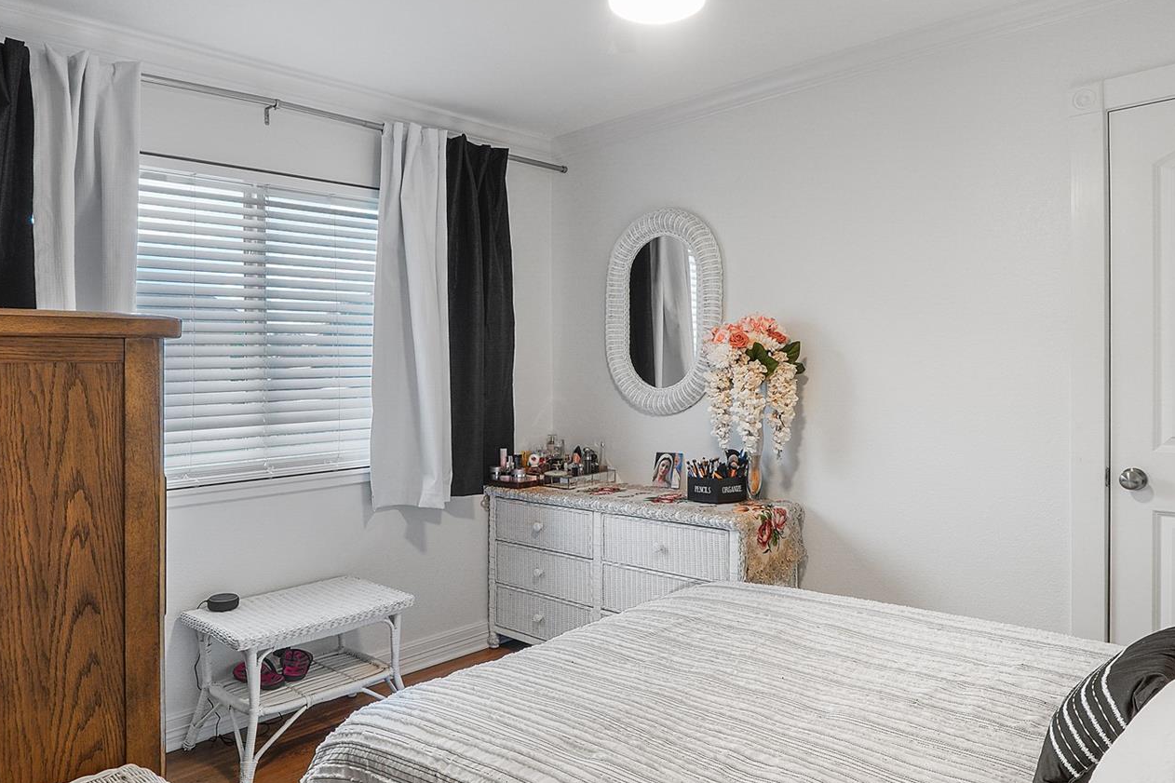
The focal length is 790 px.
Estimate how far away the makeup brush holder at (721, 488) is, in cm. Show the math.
Edges: (686, 489), (748, 490)
True span ≈ 24.9 cm
Apparent span = √((748 − 686)² + (490 − 489)²) = 62 px
Distance from the camera = focal length × true span ÷ apparent span = 790 × 24.9 ÷ 62 = 317.3 cm
